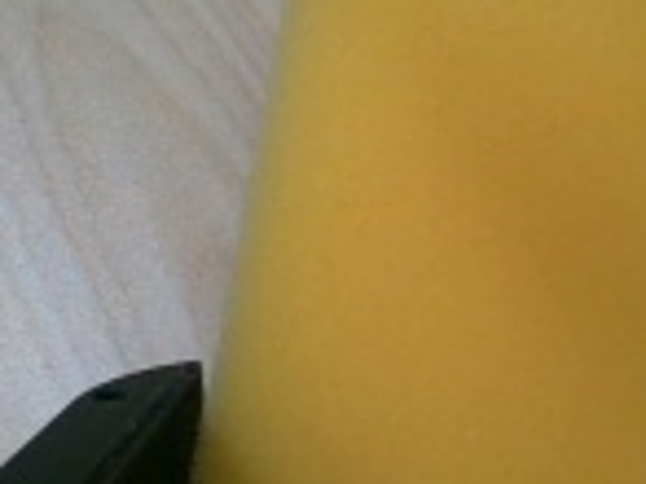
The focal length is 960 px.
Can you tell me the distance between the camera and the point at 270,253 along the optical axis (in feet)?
0.28

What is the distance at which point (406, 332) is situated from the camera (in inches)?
3.18

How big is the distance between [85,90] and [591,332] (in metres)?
0.09

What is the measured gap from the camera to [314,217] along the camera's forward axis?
0.281 feet

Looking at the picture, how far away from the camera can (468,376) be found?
79 millimetres

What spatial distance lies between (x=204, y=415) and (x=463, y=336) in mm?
25

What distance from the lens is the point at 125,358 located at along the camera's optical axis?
128 mm

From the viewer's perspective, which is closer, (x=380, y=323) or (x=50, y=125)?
(x=380, y=323)

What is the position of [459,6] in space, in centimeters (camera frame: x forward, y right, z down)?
(8.7, 1.2, -2.1)

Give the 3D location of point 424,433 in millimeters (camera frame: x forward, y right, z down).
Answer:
(78, 8, 16)

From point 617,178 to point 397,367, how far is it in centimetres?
2.5

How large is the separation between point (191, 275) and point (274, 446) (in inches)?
2.05

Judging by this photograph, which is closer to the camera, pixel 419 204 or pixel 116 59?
pixel 419 204

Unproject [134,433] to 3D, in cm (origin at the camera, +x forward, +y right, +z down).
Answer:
(8.1, -1.5, 1.6)

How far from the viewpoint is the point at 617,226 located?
79 mm

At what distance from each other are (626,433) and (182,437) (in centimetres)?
3.9

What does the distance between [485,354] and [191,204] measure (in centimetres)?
6.4

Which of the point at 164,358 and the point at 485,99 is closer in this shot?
the point at 485,99

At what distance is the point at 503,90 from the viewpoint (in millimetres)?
84

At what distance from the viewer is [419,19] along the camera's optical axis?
0.288ft

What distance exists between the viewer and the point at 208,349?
0.414 feet
